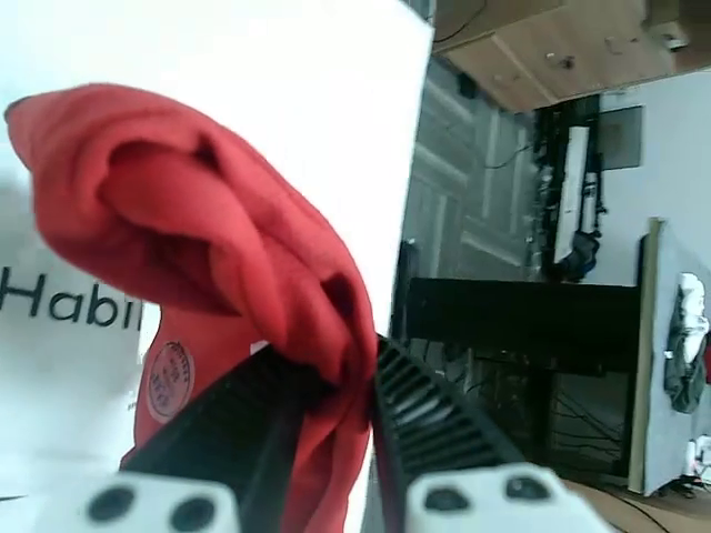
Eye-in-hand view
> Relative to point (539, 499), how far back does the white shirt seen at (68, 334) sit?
Roughly 17.2cm
